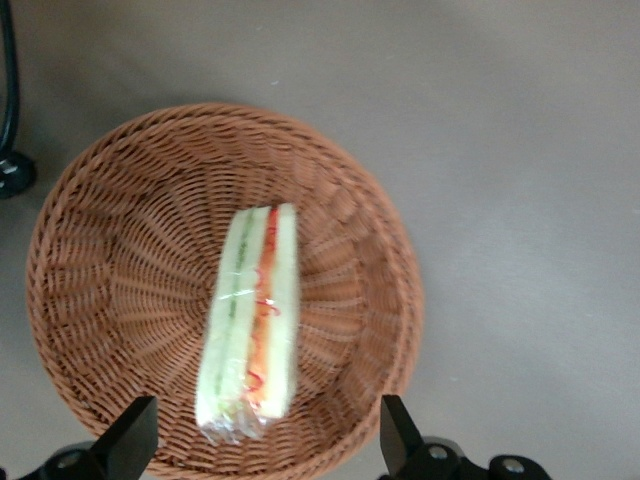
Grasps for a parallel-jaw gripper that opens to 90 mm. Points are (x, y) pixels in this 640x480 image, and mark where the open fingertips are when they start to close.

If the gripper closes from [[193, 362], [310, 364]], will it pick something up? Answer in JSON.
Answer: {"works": true}

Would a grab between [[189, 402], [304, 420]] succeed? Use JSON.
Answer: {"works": false, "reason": "off_balance"}

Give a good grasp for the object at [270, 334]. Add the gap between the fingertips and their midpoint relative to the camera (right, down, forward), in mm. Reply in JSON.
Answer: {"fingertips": [[196, 310], [314, 314]], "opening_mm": 83, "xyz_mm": [-47, 47, 271]}

